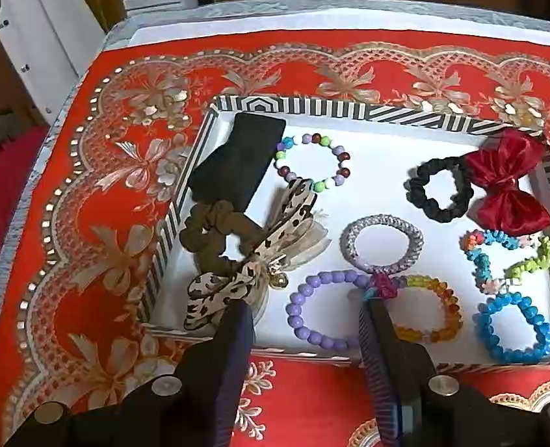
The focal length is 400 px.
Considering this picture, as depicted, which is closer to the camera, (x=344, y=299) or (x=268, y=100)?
(x=344, y=299)

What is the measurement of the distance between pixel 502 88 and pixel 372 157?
0.723 feet

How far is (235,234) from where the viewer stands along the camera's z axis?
1.038 feet

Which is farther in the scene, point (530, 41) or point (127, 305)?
point (530, 41)

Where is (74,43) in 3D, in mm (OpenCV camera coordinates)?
(-468, -403, 766)

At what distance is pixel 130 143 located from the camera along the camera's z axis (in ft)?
1.31

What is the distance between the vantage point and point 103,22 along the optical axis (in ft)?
3.28

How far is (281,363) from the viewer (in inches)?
10.74

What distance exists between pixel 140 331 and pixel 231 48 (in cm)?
36.3

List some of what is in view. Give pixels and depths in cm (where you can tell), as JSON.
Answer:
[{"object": "red bow", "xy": [505, 177], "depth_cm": 31.5}, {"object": "black scrunchie", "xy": [439, 188], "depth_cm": 33.7}, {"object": "purple bead bracelet", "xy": [324, 310]}, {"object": "black case", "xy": [239, 155], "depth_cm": 32.8}, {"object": "leopard bow", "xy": [251, 262], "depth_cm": 29.2}]

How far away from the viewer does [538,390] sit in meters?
0.24

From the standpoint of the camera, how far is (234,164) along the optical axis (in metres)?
0.32

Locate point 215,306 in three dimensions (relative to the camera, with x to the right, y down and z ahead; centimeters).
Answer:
(-3.9, 5.5, 25.7)

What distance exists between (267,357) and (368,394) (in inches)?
2.98

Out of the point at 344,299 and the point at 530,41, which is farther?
the point at 530,41

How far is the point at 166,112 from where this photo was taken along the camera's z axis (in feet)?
1.38

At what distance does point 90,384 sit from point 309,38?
1.507ft

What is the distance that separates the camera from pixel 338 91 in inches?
16.45
